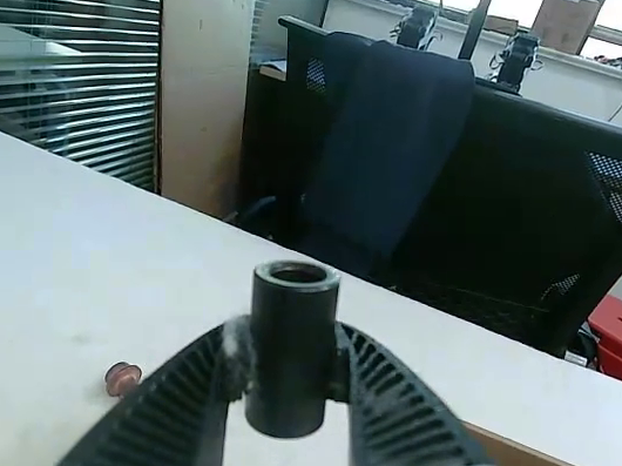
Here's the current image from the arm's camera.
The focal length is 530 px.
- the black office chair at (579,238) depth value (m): 0.68
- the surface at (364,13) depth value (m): 2.71
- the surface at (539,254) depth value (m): 0.71
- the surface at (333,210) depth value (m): 0.59
